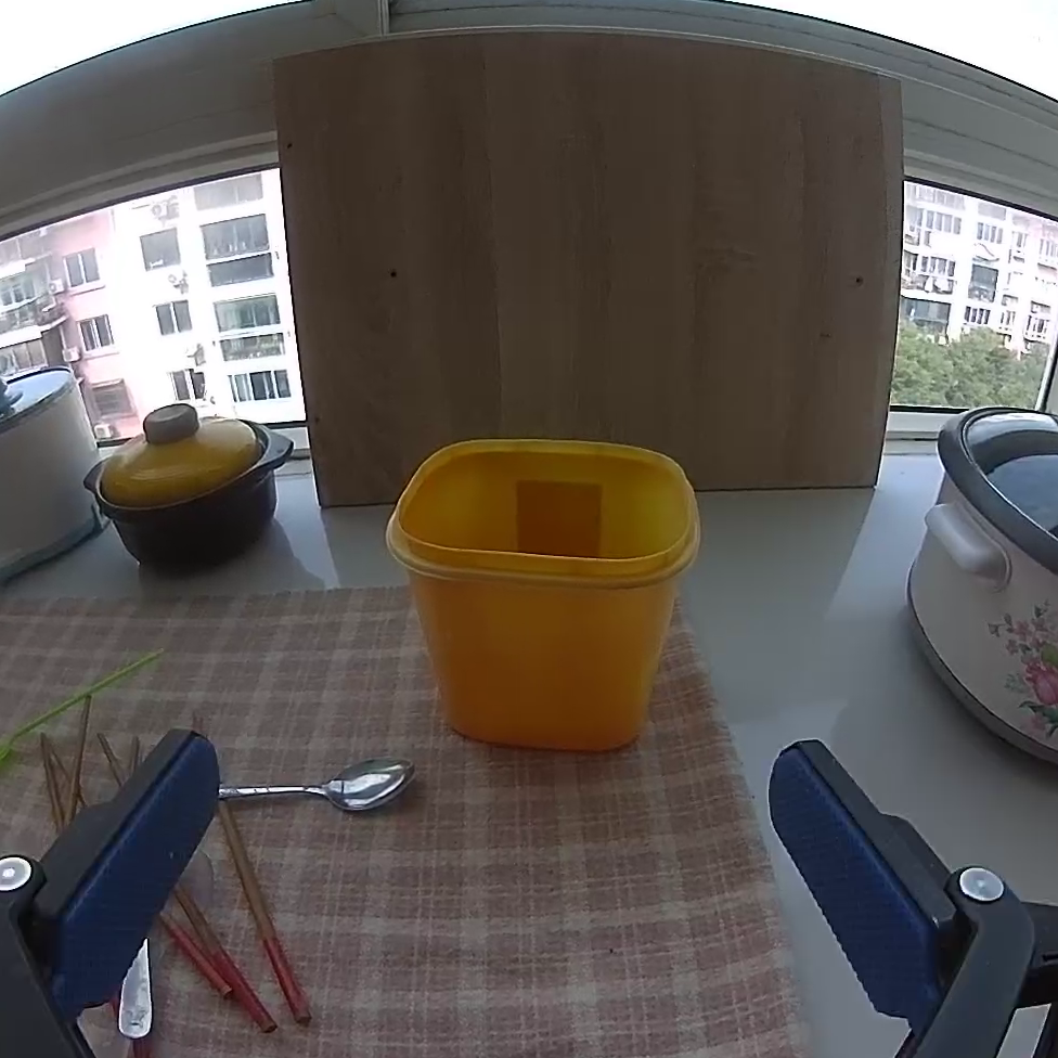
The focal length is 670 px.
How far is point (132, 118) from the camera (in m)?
0.455
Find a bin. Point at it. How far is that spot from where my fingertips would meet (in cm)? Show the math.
Where the fingertips would meet: pixel (495, 724), depth ≈ 12.9 cm
Bin: pixel (544, 596), depth ≈ 28.9 cm
Ahead = object depth - fingertip depth = 28.9 - 12.9 = 16.0 cm
Right of the fingertips ≈ 2.3 cm
Down from the fingertips ≈ -1.2 cm
Distance = √(ahead² + right² + down²) = √(16.0² + 2.3² + (-1.2)²) = 16.2 cm
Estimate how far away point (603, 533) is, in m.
0.389
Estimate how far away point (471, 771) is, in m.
0.358
